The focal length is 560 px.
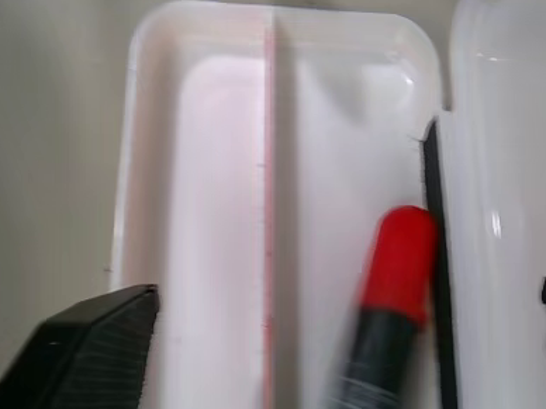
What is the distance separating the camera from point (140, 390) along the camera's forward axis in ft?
0.294

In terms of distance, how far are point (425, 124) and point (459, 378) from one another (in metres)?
0.083

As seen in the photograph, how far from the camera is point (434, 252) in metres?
0.159

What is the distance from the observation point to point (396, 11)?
0.649ft

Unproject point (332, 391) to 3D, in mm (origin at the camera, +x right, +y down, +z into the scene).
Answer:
(17, 52, 151)

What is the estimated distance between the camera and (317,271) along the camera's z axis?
0.167m

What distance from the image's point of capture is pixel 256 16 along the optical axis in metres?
0.189

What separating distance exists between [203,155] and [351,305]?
6.6 centimetres

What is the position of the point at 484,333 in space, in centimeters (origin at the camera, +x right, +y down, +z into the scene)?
(5.4, 3.3, 13.6)

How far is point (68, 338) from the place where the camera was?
7.1 cm

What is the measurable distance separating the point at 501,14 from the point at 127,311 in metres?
0.130

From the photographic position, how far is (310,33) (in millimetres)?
193

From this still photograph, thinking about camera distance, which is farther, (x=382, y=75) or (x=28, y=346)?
(x=382, y=75)

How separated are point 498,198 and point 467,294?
0.090 ft

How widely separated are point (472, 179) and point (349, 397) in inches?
2.69

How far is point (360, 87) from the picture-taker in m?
0.191

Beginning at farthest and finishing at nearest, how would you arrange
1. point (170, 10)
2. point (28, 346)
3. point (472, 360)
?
1. point (170, 10)
2. point (472, 360)
3. point (28, 346)

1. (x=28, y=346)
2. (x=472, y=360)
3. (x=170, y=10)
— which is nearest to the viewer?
(x=28, y=346)

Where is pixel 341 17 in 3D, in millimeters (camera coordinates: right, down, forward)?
(24, -63, 194)

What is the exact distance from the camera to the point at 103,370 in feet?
0.246

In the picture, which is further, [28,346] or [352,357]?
[352,357]

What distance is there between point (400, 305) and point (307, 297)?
2.9 cm
